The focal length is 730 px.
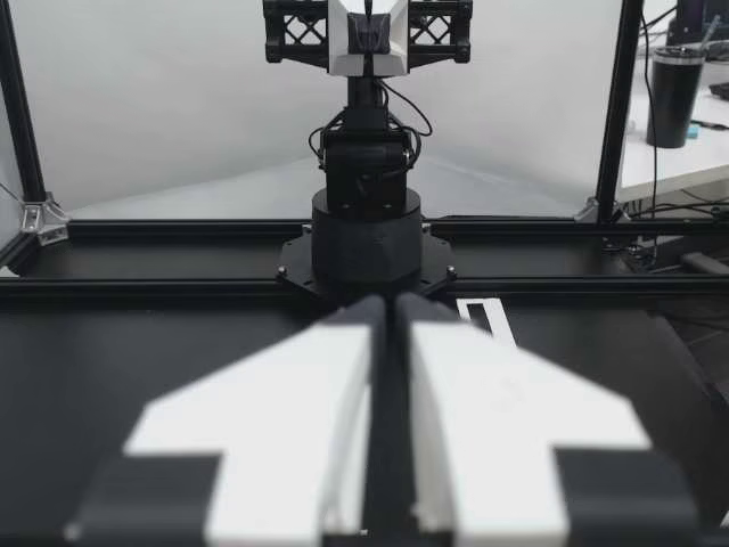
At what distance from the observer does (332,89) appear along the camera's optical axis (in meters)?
1.027

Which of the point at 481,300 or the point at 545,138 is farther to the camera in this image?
the point at 545,138

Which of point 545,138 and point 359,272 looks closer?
point 359,272

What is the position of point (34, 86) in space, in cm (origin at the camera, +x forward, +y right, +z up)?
(87.3, -42.4, 22.1)

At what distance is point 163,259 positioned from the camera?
83.0cm

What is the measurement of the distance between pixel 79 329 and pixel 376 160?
334mm

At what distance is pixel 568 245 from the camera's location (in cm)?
85.7

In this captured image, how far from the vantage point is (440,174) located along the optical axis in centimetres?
103.9

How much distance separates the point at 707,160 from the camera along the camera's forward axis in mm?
1156

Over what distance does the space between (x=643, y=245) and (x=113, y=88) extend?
2.283 ft

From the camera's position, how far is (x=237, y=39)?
0.944 m

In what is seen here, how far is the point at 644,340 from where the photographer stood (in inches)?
26.55

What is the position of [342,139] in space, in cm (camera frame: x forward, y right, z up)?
(61.0, -3.8, 10.9)

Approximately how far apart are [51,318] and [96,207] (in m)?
0.287

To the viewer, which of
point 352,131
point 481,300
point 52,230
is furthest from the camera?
point 52,230

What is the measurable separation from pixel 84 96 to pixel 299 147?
29.3 cm

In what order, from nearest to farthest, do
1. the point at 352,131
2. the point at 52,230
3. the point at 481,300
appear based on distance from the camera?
the point at 352,131, the point at 481,300, the point at 52,230

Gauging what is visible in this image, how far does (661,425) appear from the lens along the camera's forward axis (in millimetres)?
568

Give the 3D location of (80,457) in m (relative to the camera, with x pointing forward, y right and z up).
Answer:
(0.543, -0.229, -0.141)

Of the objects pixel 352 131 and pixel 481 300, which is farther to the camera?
pixel 481 300

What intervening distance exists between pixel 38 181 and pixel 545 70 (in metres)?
0.631

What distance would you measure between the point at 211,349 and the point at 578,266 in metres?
0.409

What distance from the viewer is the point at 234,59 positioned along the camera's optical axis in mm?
957
